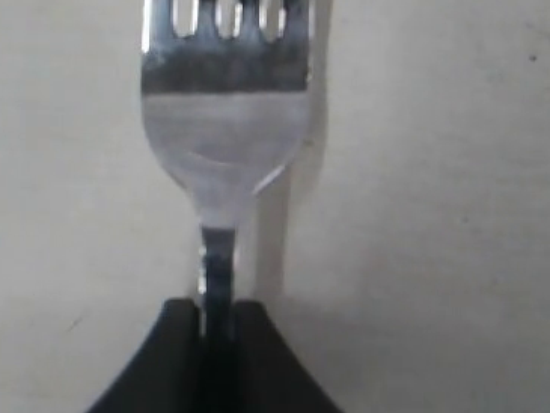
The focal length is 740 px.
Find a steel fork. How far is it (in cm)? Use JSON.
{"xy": [226, 101], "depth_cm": 12.0}
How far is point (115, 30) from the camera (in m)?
0.138
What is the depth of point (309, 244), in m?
0.127
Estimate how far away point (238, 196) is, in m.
0.121
